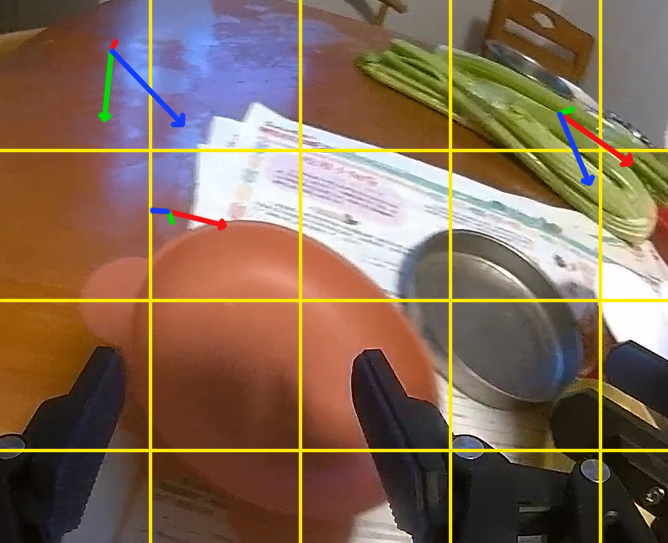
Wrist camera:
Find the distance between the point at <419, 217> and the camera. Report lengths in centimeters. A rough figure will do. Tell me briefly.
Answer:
Roughly 35 cm from the viewpoint.
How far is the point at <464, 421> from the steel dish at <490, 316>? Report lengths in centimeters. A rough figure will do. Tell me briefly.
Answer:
Around 9 cm, point to point.
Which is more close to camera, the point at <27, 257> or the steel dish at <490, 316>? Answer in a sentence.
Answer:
I'd say the point at <27, 257>.
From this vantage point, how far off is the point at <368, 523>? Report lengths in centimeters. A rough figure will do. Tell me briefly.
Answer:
18 cm, roughly.
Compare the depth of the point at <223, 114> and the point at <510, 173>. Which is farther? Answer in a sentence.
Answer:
It's the point at <510, 173>.
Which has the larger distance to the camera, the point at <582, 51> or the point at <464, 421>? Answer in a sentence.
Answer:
The point at <582, 51> is the farther one.
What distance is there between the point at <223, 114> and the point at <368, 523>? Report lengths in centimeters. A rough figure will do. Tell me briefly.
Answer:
Looks like 32 cm.
